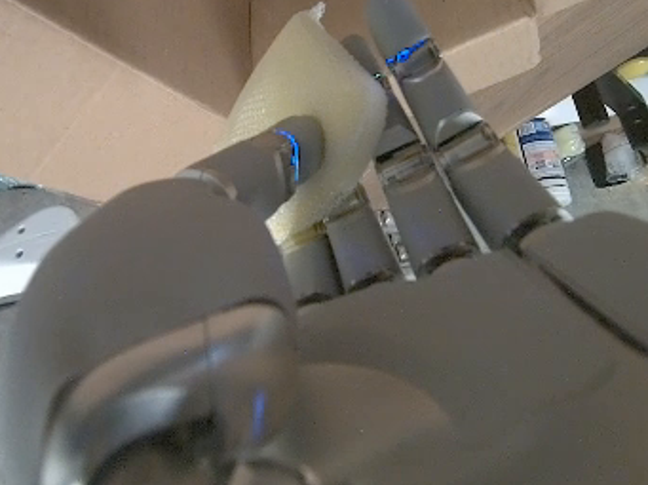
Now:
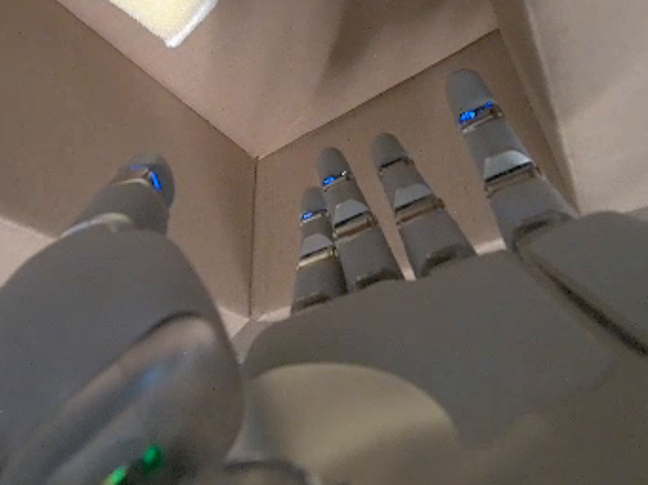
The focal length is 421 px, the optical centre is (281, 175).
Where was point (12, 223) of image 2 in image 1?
[54, 24]
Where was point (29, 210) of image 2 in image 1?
[66, 14]
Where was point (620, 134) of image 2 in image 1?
out of view
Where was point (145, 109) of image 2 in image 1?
out of view
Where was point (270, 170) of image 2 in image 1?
[265, 4]
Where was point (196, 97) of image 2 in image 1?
out of view
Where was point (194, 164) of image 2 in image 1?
out of view
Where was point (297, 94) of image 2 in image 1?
out of view
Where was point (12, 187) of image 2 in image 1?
out of view
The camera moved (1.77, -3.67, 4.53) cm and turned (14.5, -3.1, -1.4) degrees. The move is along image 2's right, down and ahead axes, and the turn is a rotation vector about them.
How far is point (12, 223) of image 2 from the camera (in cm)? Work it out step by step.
In image 1: (54, 24)
Lens distortion: small, but non-square pixels can throw off triangulation
Estimated depth ≈ 18.9 cm
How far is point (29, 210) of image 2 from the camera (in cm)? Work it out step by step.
In image 1: (66, 14)
Lens distortion: small, but non-square pixels can throw off triangulation
Estimated depth ≈ 19.6 cm
